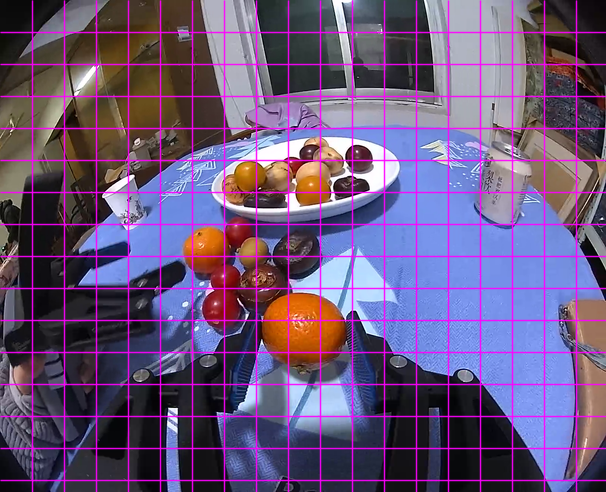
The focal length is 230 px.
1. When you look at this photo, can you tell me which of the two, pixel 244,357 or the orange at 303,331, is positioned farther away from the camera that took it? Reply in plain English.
The orange at 303,331 is farther.
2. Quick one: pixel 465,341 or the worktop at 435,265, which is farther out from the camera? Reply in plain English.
The worktop at 435,265 sits farther back.
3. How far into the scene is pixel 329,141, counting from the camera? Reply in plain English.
Depth: 376 mm.
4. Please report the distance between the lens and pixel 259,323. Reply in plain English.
Roughly 115 mm from the viewpoint.
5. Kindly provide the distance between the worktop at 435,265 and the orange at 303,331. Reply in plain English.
Around 146 mm, point to point.
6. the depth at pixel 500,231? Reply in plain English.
The camera is 200 mm from pixel 500,231.
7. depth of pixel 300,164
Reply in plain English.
Somewhere near 318 mm.
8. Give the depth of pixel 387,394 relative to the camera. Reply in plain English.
Pixel 387,394 sits about 62 mm away.
